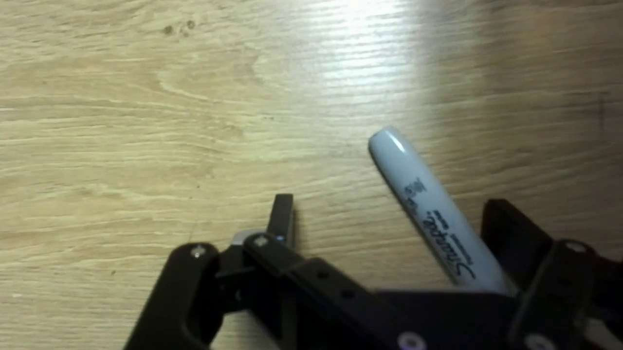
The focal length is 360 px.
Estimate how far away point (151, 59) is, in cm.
17.7
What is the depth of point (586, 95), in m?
0.154
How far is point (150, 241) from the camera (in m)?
0.183
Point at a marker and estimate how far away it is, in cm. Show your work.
Location: (438, 213)
Edge pixels: (419, 231), (456, 205)
Span in pixels = sqrt((456 - 419)**2 + (231 - 205)**2) = 45 px
Actual span ~ 1.9 cm
Distance from the camera = focal length * actual span / span in pixels = 360 * 1.9 / 45 = 15.2 cm
